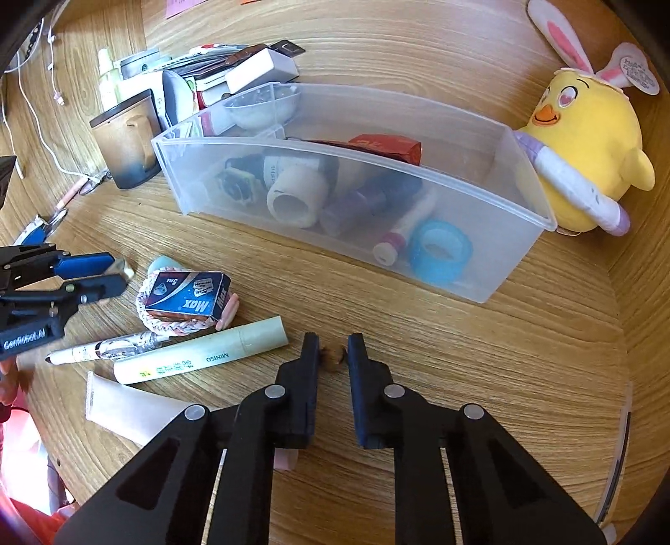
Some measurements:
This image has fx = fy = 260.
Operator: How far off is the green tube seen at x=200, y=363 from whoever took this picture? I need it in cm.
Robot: 11.2
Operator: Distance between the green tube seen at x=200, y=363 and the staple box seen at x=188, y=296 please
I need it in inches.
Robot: 1.4
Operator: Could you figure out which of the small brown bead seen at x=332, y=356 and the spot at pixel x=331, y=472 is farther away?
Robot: small brown bead seen at x=332, y=356
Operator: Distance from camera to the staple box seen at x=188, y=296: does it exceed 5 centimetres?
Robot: yes
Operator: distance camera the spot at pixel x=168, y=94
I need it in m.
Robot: 0.211
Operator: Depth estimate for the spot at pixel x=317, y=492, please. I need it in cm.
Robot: 8.6
